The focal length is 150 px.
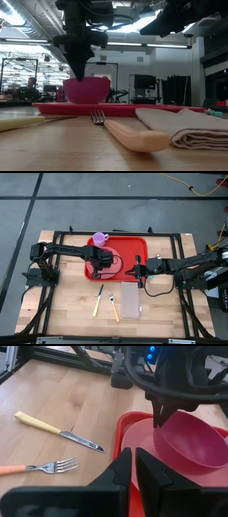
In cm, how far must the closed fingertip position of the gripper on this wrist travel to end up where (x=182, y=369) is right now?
12.9

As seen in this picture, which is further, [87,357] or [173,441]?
[87,357]

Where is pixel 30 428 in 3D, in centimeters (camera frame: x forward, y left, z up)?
(34.6, 18.4, 0.7)

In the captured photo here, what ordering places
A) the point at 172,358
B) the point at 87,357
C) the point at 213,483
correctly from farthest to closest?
the point at 87,357 → the point at 213,483 → the point at 172,358

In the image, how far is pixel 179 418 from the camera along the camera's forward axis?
337 millimetres

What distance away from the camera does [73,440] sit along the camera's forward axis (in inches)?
13.47

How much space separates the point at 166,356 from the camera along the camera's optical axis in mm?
199

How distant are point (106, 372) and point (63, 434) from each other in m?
0.32

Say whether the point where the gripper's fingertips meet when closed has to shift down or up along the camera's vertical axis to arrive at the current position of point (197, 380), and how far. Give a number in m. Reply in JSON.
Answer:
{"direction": "up", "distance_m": 0.074}

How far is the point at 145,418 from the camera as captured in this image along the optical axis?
0.42 m

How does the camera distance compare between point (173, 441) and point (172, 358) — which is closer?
point (172, 358)

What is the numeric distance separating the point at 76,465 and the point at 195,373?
250 millimetres

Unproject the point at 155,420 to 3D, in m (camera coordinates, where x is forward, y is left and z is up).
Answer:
(0.283, -0.077, 0.021)

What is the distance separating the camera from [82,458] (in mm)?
317

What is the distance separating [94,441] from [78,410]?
112 mm

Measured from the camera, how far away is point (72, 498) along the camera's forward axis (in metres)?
0.04

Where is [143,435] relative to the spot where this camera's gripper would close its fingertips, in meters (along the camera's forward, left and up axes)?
(0.262, -0.056, 0.008)

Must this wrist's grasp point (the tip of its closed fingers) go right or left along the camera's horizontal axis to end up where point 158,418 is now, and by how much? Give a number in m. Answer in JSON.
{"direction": "right", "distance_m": 0.066}

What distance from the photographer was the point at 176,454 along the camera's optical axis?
0.26m

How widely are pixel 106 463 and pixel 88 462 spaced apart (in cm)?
3.7

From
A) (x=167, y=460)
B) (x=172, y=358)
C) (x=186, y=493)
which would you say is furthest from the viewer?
(x=167, y=460)

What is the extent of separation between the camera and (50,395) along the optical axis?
1.418 feet

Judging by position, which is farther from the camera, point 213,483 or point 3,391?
point 3,391

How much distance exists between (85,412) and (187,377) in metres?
0.29

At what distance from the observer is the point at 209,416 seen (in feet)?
1.65

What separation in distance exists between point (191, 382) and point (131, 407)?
0.30 meters

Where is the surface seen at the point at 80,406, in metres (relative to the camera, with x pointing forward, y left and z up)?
(0.423, 0.092, 0.069)
